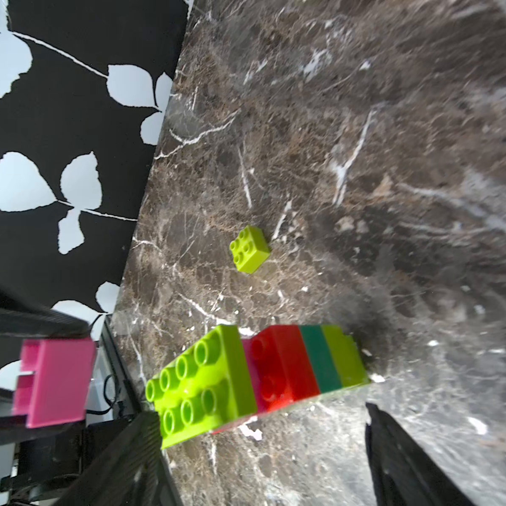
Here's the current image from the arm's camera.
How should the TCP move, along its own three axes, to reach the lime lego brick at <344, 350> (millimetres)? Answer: 50 millimeters right, then 36 millimeters down, then 70 millimeters forward
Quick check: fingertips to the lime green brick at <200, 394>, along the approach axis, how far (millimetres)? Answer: 16 millimeters
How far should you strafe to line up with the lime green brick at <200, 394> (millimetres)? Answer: 25 millimeters left
